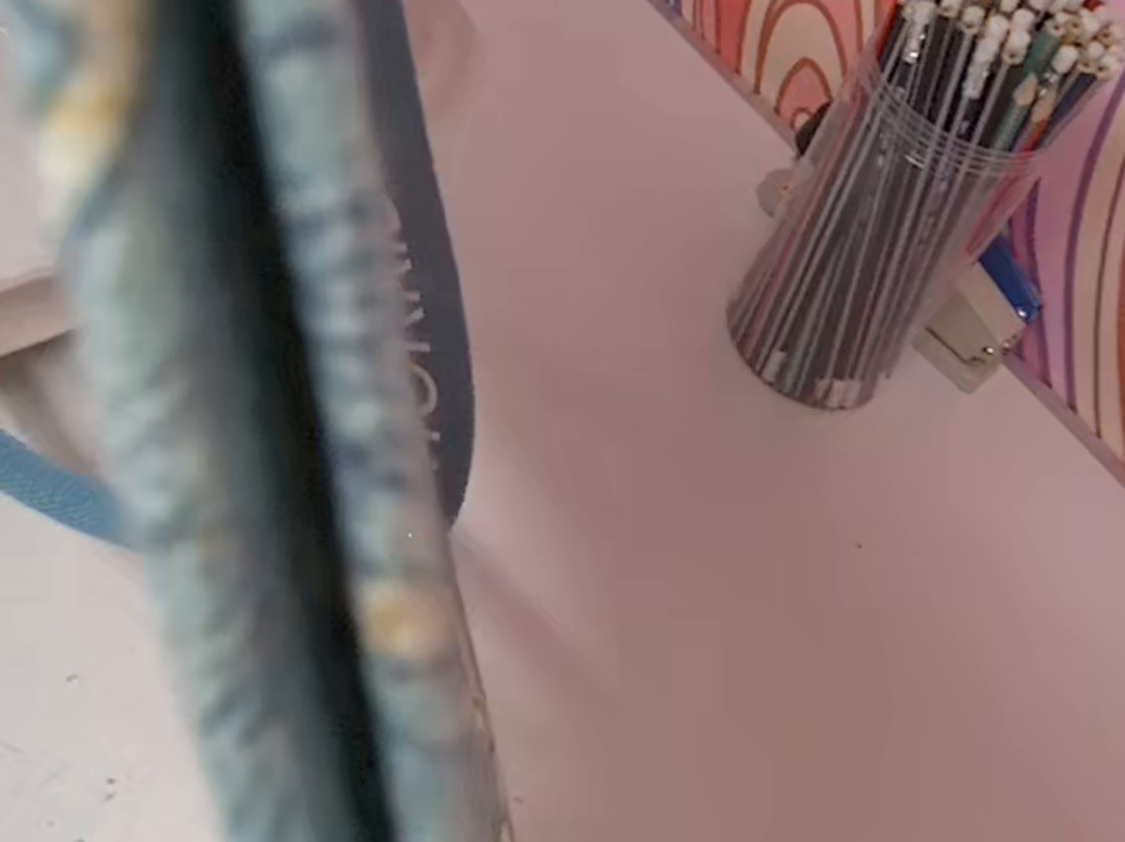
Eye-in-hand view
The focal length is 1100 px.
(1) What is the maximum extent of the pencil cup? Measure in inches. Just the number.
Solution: 5.5
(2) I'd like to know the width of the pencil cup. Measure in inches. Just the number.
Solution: 3.0
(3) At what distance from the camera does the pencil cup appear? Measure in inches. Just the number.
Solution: 17.4
